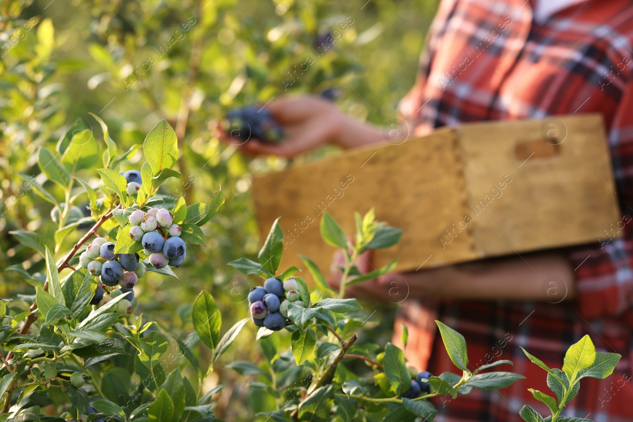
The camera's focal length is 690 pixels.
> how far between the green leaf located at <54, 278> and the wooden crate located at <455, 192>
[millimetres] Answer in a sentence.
The 3D distance between the green leaf located at <54, 278> and the wooden crate located at <455, 192> comes to 428 millimeters.
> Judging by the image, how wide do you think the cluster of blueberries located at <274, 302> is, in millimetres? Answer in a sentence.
For the cluster of blueberries located at <274, 302>, the width is 43 millimeters.
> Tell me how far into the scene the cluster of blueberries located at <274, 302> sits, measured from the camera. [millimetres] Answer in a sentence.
The cluster of blueberries located at <274, 302> is at a depth of 497 millimeters.
